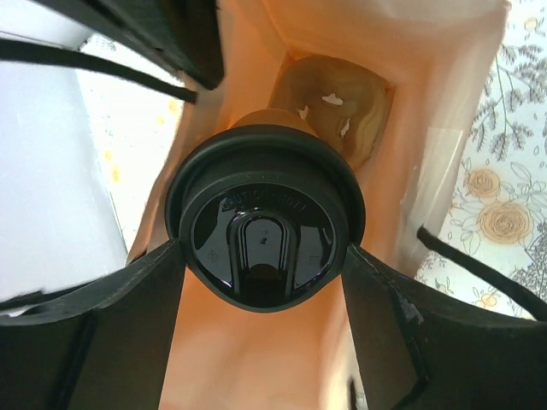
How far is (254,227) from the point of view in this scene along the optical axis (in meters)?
0.137

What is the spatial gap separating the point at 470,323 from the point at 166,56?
0.110 metres

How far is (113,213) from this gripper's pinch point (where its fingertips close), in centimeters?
59.3

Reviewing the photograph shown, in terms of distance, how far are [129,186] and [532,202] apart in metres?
0.587

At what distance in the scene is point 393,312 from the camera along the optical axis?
3.48 inches

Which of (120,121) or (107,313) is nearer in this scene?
(107,313)

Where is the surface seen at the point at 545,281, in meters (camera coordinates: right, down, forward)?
(0.252, 0.066, 0.300)

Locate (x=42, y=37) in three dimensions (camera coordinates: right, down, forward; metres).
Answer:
(-0.433, -0.330, 0.639)

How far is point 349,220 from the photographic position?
14.1cm

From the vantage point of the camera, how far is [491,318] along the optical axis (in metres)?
0.068

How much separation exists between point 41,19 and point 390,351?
77.5 cm

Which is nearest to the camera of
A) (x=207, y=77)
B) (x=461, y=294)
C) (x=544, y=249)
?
(x=207, y=77)

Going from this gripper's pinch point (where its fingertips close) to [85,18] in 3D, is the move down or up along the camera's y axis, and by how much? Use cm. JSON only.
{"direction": "up", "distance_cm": 6.9}

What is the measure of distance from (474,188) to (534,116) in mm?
76

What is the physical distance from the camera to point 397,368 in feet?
0.283

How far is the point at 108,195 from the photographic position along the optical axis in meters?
0.659

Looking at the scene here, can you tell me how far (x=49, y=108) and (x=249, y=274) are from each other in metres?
0.668

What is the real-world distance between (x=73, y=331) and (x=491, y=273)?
0.365 metres

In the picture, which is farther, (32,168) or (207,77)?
(32,168)

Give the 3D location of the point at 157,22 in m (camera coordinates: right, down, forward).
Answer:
(-0.029, -0.050, 0.090)

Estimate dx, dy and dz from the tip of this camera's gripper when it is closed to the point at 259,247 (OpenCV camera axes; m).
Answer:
(-0.002, -0.001, -0.007)

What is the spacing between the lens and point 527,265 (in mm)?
305

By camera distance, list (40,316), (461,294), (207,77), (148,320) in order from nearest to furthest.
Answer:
1. (40,316)
2. (148,320)
3. (207,77)
4. (461,294)

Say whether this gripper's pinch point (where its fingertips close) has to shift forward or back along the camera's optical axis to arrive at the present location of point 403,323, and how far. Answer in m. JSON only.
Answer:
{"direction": "back", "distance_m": 0.068}

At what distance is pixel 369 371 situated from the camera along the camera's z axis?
108 mm

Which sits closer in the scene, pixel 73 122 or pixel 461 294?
pixel 461 294

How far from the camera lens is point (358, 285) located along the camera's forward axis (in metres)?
0.122
